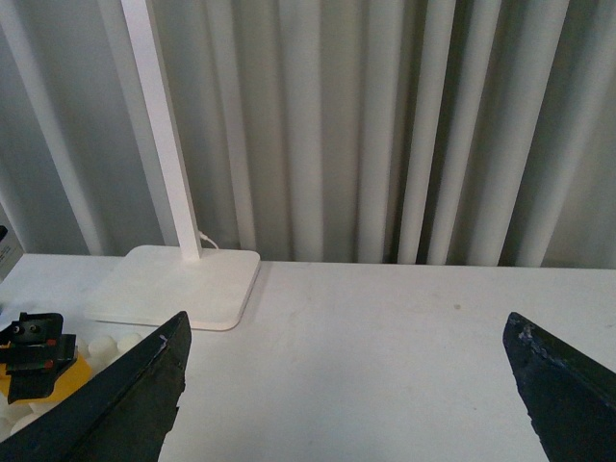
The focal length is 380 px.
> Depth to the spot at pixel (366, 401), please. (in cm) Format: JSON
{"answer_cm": 37.9}
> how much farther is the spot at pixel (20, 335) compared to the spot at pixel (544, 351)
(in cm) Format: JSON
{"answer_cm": 21.3}
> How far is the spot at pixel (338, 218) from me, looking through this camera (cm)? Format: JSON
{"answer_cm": 61.9}
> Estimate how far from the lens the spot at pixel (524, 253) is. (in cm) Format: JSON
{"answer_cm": 58.7}
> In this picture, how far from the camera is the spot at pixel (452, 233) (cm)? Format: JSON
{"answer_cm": 59.9}
